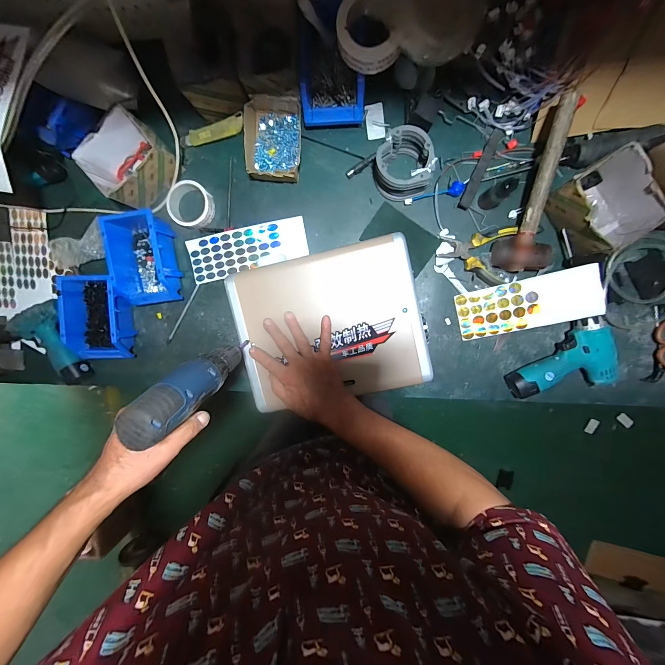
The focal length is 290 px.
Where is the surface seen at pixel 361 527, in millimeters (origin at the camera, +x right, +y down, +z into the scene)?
(24, 165, 245)

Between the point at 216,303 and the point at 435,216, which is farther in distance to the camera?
the point at 216,303

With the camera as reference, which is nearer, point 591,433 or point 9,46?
point 9,46

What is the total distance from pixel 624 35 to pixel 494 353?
523 millimetres

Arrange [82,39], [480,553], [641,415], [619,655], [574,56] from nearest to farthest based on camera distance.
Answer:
[619,655]
[480,553]
[574,56]
[82,39]
[641,415]

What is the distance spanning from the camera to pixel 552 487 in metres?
1.630

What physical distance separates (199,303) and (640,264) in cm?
91.3

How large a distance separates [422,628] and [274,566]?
104 millimetres

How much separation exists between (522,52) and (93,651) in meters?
0.869

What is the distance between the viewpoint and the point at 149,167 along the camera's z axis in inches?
22.36

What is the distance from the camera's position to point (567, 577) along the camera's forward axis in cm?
23.2

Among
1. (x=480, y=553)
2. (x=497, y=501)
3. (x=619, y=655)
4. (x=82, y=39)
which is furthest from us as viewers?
(x=82, y=39)

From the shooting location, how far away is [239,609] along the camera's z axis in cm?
19.1

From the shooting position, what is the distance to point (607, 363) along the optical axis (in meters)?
0.549

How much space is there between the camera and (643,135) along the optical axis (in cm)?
49.5

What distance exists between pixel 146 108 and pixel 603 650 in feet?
3.140

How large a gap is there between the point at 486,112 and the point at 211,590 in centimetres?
78.6

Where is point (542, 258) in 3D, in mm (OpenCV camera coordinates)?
(381, -134, 528)

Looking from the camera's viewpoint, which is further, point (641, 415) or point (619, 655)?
point (641, 415)

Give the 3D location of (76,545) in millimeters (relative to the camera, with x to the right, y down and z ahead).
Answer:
(-256, 213, 291)

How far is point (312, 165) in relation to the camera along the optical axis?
1.996ft

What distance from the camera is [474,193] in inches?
22.36

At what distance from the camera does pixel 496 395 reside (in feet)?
2.051
